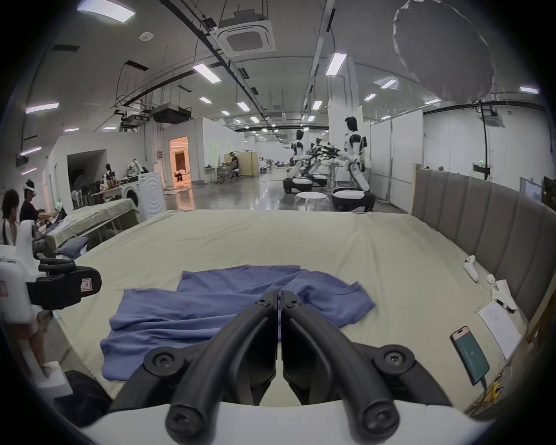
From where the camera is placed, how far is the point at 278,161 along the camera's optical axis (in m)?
7.540

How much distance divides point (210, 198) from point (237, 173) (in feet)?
11.765

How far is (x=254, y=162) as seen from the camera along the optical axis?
24.167 ft

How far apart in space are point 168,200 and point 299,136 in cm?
412.7

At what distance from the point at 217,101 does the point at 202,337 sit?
374.06 inches

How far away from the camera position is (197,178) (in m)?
6.873

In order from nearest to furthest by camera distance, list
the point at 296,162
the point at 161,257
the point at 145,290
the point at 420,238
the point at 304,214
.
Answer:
the point at 145,290 < the point at 161,257 < the point at 420,238 < the point at 304,214 < the point at 296,162

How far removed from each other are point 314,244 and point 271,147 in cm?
773.3

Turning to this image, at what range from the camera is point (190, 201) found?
13.202ft

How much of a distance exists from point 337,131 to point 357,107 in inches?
50.64

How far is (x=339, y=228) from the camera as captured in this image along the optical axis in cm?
78.2

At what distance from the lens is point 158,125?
17.968 ft

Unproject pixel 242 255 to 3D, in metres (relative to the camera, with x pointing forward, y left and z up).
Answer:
(0.564, 0.125, -0.117)

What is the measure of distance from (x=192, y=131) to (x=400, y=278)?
8265 millimetres

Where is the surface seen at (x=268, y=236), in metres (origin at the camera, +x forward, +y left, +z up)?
(0.716, 0.039, -0.059)

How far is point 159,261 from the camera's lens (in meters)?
0.508

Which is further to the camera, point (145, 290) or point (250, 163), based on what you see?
point (250, 163)

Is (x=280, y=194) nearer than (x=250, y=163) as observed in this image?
Yes

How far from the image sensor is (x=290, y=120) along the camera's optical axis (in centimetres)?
740.0

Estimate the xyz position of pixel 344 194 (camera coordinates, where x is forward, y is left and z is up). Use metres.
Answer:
(2.401, -1.034, 0.437)

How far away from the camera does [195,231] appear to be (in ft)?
2.546

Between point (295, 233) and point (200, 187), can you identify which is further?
point (200, 187)

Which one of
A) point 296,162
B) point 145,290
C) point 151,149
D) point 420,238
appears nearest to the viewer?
point 145,290
